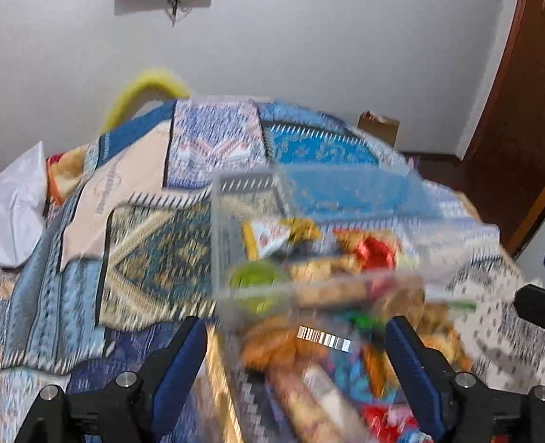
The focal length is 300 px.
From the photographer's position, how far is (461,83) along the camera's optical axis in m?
1.546

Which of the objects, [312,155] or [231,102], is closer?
[312,155]

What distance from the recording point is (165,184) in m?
0.408

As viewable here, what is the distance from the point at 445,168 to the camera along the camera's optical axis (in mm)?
1935

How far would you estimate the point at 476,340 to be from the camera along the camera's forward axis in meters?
0.234

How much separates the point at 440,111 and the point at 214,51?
1.493 meters

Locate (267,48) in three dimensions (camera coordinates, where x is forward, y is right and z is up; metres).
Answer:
(1.185, -0.037, 0.797)

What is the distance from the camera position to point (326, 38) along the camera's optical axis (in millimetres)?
1211

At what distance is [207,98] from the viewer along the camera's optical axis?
0.608 m

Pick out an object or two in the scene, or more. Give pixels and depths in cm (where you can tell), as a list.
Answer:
- biscuit tube [316,413]: 16.8 cm
- red packet [373,250]: 30.3 cm
- patchwork bedspread [182,241]: 34.9 cm
- white pillow [5,222]
- clear plastic box [244,222]

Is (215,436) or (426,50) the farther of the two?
(426,50)

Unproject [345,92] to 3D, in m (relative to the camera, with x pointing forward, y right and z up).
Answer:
(1.441, 0.378, 0.699)

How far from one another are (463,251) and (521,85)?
1895mm

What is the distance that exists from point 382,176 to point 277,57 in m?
1.123

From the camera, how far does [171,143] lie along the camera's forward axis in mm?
463

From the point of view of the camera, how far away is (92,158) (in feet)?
1.887

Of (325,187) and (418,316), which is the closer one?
(418,316)

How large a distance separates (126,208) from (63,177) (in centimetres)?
39.3
